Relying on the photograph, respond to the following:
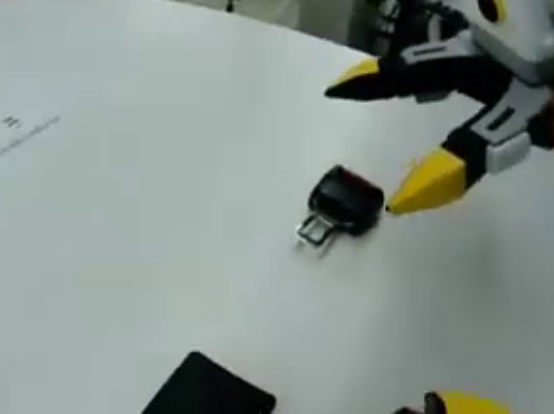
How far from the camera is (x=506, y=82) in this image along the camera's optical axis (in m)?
0.256

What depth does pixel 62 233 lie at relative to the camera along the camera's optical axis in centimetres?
26.5

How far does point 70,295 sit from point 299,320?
146mm

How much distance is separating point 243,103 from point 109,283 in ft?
0.937

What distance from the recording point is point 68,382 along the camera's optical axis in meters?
0.188

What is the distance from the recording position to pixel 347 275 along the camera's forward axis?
0.294m

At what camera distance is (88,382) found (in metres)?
0.191

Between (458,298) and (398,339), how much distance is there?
7.5 cm

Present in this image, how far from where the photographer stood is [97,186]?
309 mm

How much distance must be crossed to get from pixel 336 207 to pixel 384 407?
0.505 feet

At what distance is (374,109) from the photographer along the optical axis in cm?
52.6

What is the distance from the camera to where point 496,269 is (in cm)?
33.2

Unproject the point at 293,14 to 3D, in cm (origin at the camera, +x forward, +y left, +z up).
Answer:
(208.9, -12.8, 104.8)

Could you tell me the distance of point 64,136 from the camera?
0.355m

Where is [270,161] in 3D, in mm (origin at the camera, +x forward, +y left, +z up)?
(383, 6, 42)

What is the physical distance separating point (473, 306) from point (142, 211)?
0.887 ft

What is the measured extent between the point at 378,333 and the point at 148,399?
0.151m

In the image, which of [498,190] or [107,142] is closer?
[107,142]

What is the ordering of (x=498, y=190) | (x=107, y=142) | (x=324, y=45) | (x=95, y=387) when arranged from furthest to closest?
(x=324, y=45) > (x=498, y=190) > (x=107, y=142) > (x=95, y=387)

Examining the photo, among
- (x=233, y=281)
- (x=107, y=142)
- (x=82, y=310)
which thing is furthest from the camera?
(x=107, y=142)

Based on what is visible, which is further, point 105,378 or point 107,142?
point 107,142

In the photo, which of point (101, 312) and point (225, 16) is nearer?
point (101, 312)

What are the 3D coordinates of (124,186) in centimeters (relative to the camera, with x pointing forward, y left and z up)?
(31.6, 12.2, 1.6)
